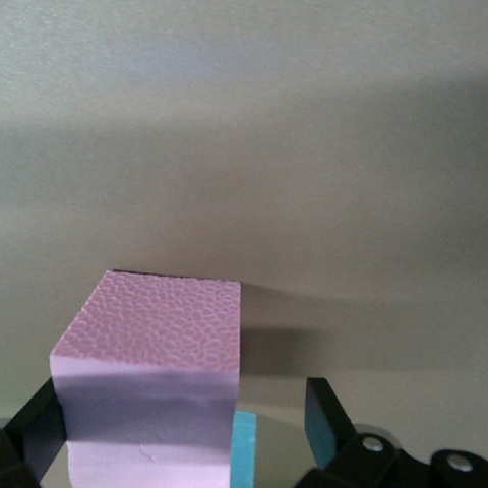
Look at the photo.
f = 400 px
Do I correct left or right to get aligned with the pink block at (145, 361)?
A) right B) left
B)
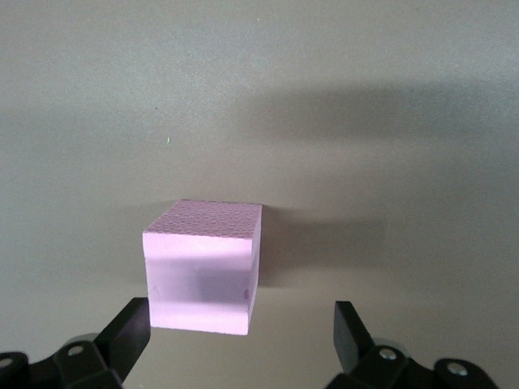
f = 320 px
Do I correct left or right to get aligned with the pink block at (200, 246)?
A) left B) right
A)
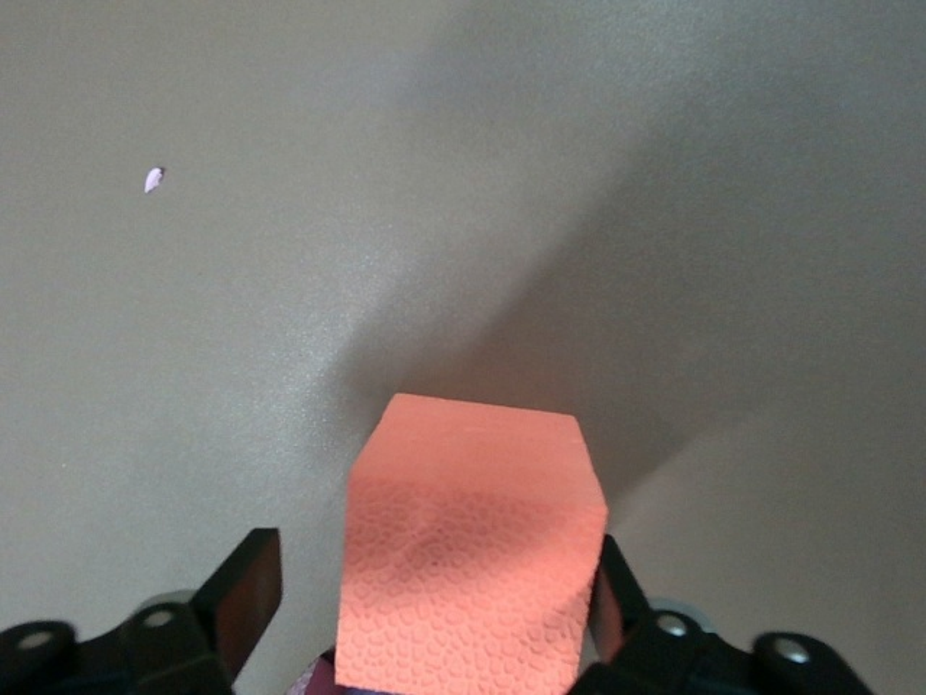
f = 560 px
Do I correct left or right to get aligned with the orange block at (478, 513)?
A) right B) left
A)
